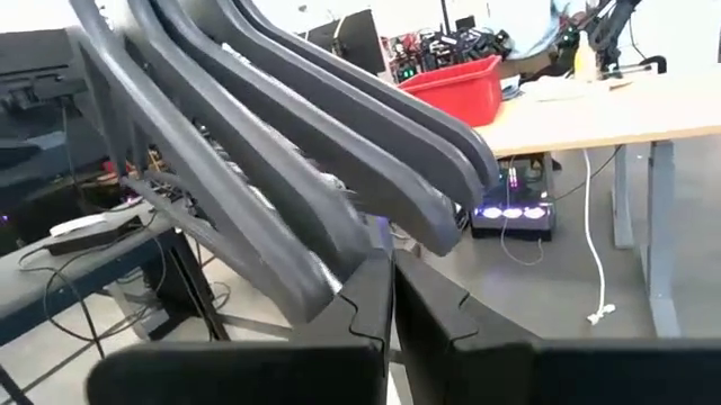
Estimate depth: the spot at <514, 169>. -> 217.9cm
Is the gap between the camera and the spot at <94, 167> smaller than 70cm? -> no
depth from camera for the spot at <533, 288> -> 178.8cm
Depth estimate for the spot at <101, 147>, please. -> 98.4cm
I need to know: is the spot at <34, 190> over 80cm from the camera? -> no
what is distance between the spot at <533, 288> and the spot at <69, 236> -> 183.0cm
